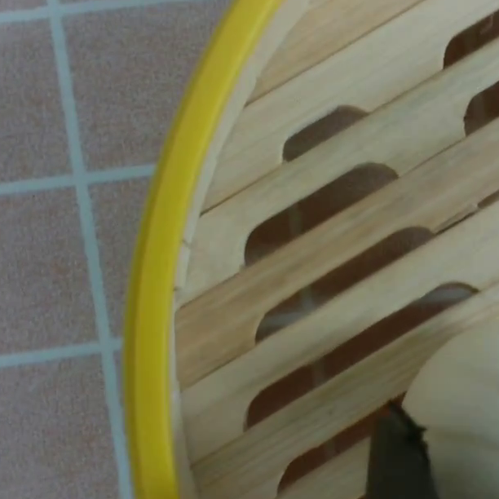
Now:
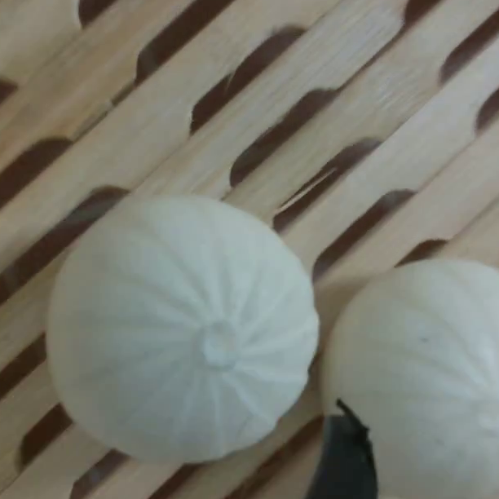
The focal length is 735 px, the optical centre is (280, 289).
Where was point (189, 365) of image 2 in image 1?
out of view
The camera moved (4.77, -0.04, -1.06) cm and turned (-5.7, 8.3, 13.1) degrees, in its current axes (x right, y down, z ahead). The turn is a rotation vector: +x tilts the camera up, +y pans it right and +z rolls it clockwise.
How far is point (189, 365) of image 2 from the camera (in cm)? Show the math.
In image 1: out of view, so can't triangulate
Depth by eye: about 12.0 cm
